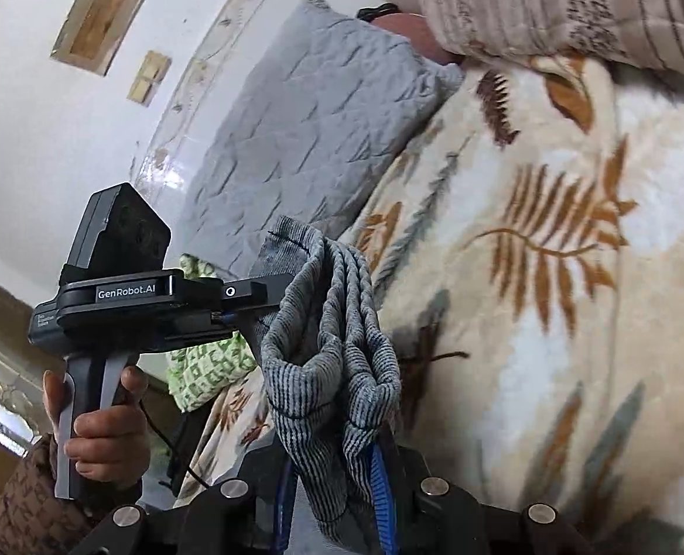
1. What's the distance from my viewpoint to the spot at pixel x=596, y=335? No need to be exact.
14 cm
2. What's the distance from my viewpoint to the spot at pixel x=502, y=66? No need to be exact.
39 cm
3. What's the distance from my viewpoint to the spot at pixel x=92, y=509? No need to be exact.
17 cm
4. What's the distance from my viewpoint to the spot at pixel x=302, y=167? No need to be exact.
65 cm
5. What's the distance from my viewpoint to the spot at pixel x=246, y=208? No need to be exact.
70 cm
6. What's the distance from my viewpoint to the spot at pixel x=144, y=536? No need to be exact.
5 cm
